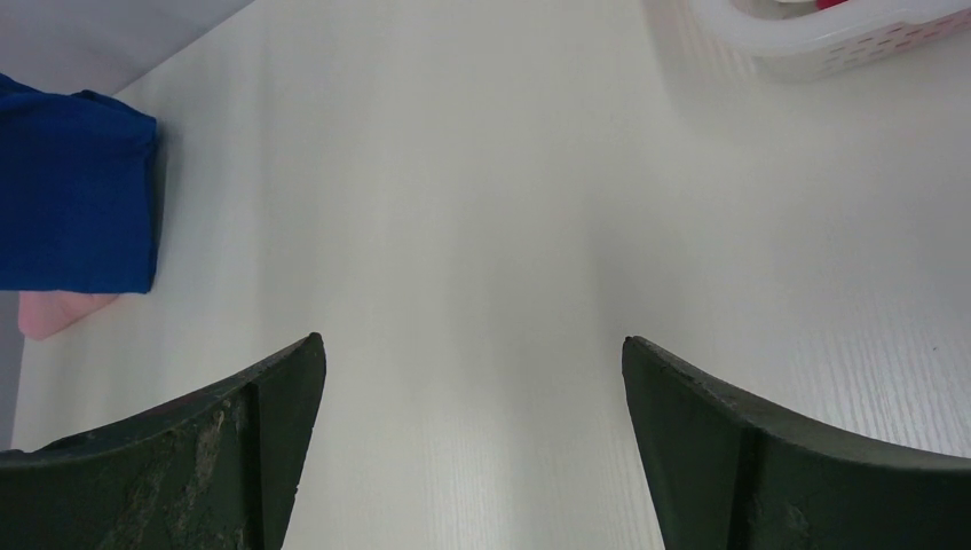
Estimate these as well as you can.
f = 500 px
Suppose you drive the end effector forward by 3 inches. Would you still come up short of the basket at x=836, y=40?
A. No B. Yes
B. Yes

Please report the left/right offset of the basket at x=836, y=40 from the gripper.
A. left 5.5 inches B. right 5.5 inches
B. right 5.5 inches

